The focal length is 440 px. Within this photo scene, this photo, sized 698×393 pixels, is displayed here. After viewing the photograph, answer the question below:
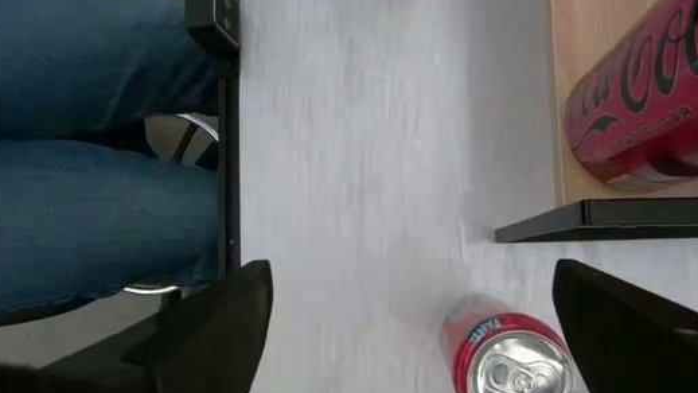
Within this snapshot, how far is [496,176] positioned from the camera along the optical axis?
0.35 metres

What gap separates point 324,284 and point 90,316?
3.476 ft

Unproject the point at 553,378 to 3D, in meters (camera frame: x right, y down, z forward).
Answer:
(0.106, 0.094, 0.215)

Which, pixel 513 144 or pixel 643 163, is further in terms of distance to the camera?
pixel 513 144

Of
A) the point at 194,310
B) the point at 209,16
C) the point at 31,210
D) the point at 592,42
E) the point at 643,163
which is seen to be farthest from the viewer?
the point at 31,210

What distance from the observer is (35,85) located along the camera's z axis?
0.52 meters

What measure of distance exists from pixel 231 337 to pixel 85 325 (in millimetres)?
1299

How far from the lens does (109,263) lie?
0.51 m

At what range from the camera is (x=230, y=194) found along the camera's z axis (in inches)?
14.93

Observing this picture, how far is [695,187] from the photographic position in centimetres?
18.2

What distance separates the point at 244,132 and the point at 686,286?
0.38m

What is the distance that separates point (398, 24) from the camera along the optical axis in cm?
38.1

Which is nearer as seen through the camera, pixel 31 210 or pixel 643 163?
pixel 643 163

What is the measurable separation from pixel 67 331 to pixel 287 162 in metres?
1.10

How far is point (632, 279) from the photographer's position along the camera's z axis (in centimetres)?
32.3

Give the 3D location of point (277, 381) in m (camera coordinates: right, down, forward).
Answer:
(-0.057, 0.149, 0.350)

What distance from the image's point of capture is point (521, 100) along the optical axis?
14.03 inches

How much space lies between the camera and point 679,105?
125 millimetres

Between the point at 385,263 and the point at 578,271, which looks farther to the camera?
the point at 385,263

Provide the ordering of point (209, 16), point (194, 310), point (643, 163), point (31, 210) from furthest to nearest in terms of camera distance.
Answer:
point (31, 210) > point (209, 16) > point (643, 163) > point (194, 310)

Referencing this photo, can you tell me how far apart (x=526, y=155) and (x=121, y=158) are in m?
0.45

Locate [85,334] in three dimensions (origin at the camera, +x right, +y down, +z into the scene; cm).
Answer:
(-68.0, 35.8, 115.2)

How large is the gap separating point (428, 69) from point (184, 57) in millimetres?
328
